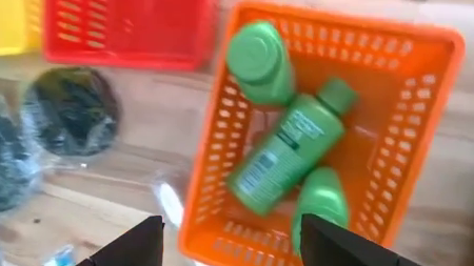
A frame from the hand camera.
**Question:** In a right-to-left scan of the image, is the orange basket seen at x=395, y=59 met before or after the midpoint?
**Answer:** before

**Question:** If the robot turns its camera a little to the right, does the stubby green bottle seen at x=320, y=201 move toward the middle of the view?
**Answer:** yes

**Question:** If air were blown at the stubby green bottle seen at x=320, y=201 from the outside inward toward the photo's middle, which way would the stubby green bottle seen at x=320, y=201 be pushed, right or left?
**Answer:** left

